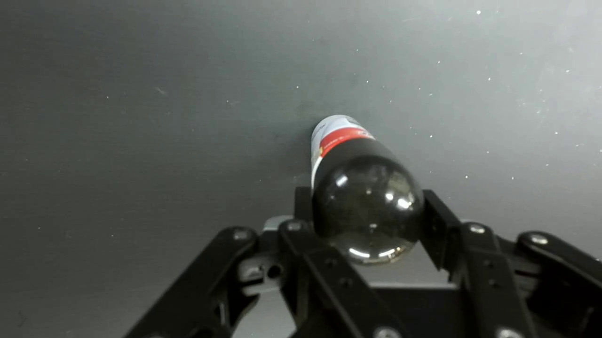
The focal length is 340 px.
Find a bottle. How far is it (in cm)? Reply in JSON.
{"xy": [367, 195], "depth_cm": 14.6}
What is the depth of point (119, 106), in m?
0.332
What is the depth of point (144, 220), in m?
0.365
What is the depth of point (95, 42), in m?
0.316
